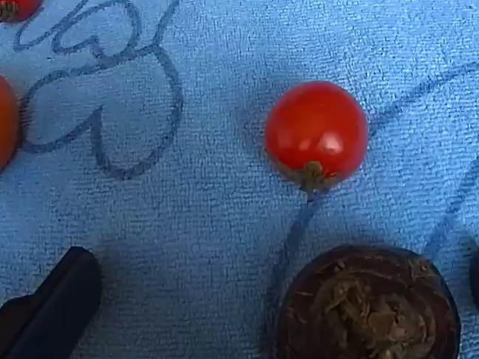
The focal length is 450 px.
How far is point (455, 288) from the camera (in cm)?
10.3
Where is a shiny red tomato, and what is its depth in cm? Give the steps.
Position in the image: (316, 136)
Edge pixels: (279, 98), (353, 172)
Apparent size = sqrt((353 - 279)^2 + (172 - 98)^2) = 105 px
Physical size: about 2.7 cm
Depth = focal length * physical size / apparent size = 450 * 2.7 / 105 = 11.6 cm
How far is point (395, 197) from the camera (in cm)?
11.9
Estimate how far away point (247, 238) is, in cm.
11.3
